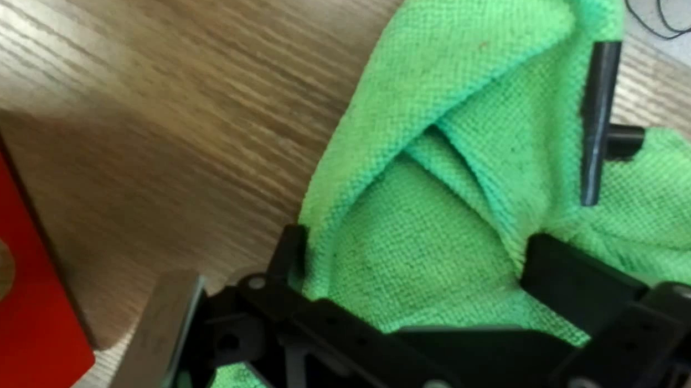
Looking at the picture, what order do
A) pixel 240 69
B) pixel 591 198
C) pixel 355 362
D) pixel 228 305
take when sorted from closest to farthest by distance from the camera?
pixel 355 362 < pixel 228 305 < pixel 591 198 < pixel 240 69

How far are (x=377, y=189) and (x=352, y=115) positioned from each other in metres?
0.028

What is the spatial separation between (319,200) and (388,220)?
26 millimetres

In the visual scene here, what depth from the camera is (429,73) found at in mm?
125

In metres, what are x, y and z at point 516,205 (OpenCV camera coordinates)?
(0.057, 0.004, 0.136)

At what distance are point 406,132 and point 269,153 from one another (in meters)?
0.057

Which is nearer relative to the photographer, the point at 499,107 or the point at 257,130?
the point at 499,107

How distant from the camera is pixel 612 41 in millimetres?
116

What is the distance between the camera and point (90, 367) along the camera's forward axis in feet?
0.584

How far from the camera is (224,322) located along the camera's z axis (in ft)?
0.332

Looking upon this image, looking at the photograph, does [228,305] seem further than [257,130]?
No

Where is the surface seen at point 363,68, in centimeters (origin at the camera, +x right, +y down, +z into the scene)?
(0.7, -4.5, 14.6)

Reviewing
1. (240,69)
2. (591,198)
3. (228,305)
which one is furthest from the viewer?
(240,69)

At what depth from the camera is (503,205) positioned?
0.136 m

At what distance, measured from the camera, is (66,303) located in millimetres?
174

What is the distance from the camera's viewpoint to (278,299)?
0.102 metres

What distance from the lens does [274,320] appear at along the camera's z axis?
95 millimetres

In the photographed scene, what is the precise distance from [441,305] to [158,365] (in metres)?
0.096

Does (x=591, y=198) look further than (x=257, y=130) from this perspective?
No

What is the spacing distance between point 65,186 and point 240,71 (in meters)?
0.089

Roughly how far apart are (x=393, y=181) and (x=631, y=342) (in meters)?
0.085

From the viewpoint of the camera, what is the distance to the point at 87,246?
0.566 ft

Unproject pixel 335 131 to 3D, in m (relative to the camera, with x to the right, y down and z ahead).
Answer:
(-0.004, -0.023, 0.146)
